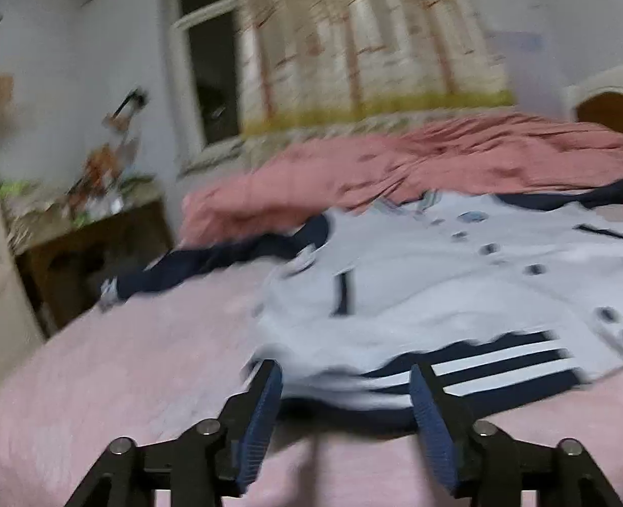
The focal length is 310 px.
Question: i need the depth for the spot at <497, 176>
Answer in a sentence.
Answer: From the lens, the spot at <497, 176> is about 0.751 m away.

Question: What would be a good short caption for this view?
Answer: Gripper facing a jacket on a bed

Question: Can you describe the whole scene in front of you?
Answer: I'm looking across a bed with a pale pink cover, where a garment with a white body and dark sleeves is spread out in front of my two gripper fingers. A rumpled salmon-pink quilt is heaped behind it, below a patterned curtain and a window. To the left, a cluttered table stands by a pale wall.

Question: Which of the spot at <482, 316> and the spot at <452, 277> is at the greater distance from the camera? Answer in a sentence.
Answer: Out of the spot at <482, 316> and the spot at <452, 277>, the one further from the camera is the spot at <452, 277>.

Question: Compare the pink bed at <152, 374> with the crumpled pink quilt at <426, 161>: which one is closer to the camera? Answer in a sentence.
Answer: Between the pink bed at <152, 374> and the crumpled pink quilt at <426, 161>, the one closer to the camera is the pink bed.

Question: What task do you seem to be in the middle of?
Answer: I seem to be about to handle the jacket laid out on the bed, perhaps to fold it.

